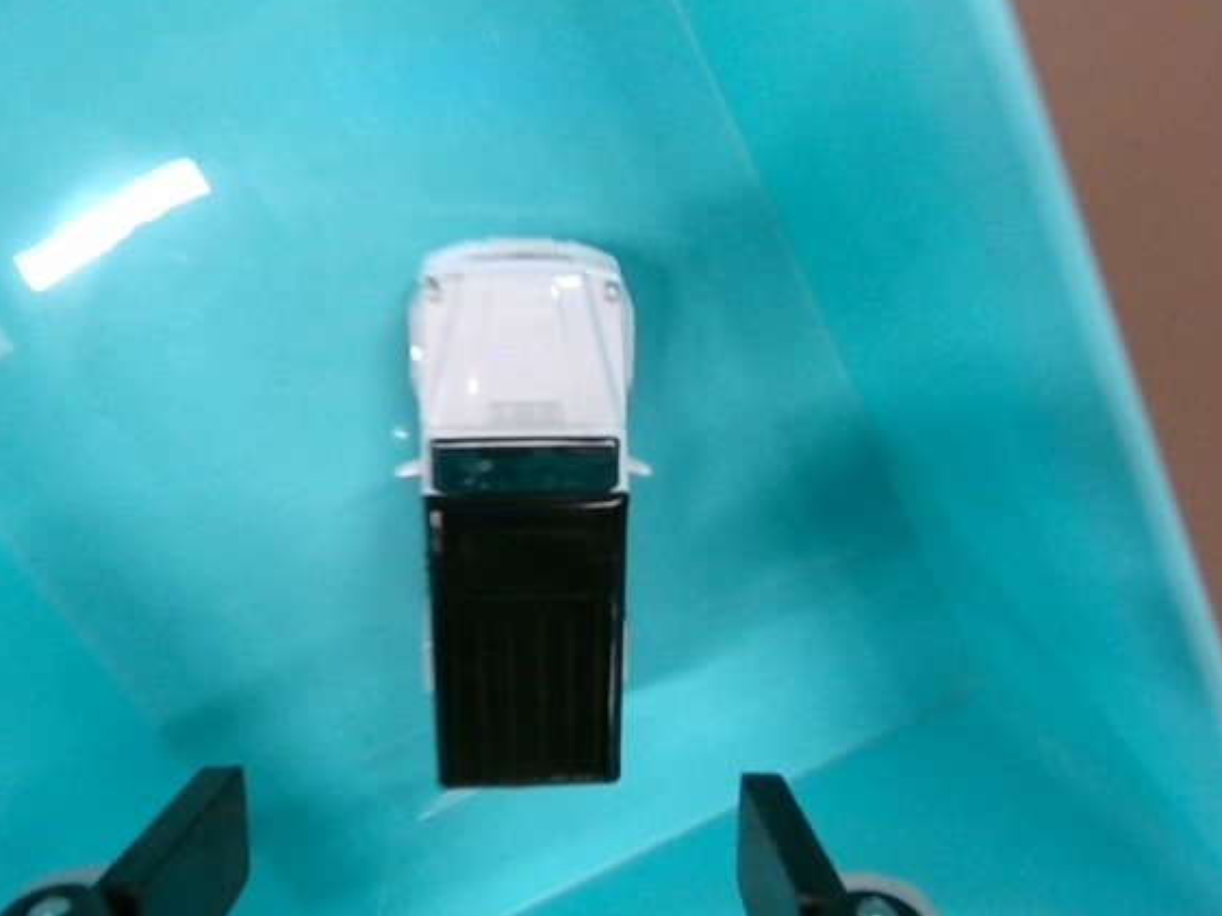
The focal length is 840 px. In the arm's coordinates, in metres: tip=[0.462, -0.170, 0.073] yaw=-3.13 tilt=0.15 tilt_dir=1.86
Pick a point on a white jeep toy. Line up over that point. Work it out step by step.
White jeep toy: at (522, 548)
Where the gripper would land: (502, 727)
Error right in the image ≈ 0.005 m
Error up in the image ≈ 0.042 m
Image right, in the arm's axes = (cos(yaw), sin(yaw)) = (cos(-3.13), sin(-3.13)) = (-1.000, -0.012)
Image up, in the arm's axes = (-sin(yaw), cos(yaw)) = (0.012, -1.000)
Move = error right × image right + error up × image up = 0.005 × (-1.000, -0.012) + 0.042 × (0.012, -1.000) = (-0.004, -0.042) m
New position = tip + move = (0.462, -0.170) + (-0.004, -0.042) = (0.458, -0.212) m
Distance to move = √((-0.004)² + (-0.042)²) = 0.042 m
Lined up before the move (within 0.02 m)? 0.042 ≥ 0.02, so no
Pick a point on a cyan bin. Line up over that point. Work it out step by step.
Cyan bin: at (899, 398)
Where the gripper would land: (502, 727)
Error right in the image ≈ 0.097 m
Error up in the image ≈ 0.067 m
Image right, in the arm's axes = (cos(yaw), sin(yaw)) = (cos(-3.13), sin(-3.13)) = (-1.000, -0.012)
Image up, in the arm's axes = (-sin(yaw), cos(yaw)) = (0.012, -1.000)
Move = error right × image right + error up × image up = 0.097 × (-1.000, -0.012) + 0.067 × (0.012, -1.000) = (-0.096, -0.068) m
New position = tip + move = (0.462, -0.170) + (-0.096, -0.068) = (0.366, -0.238) m
Distance to move = √((-0.096)² + (-0.068)²) = 0.118 m
Lined up before the move (within 0.02 m)? 0.118 ≥ 0.02, so no
